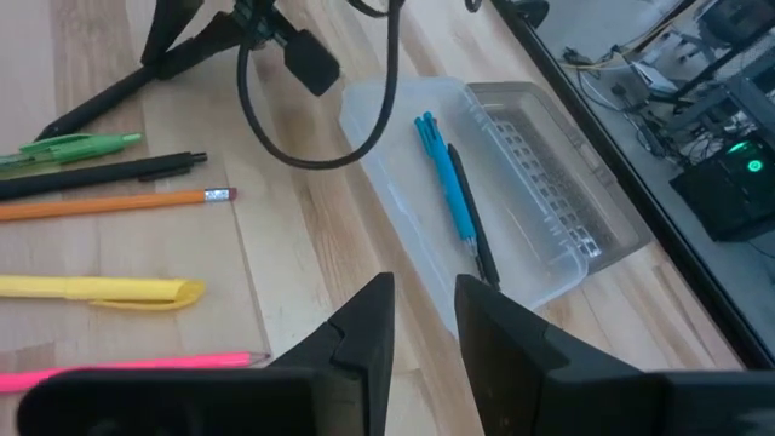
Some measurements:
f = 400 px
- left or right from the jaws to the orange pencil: Left.
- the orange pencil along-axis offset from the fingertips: 13.8 cm.
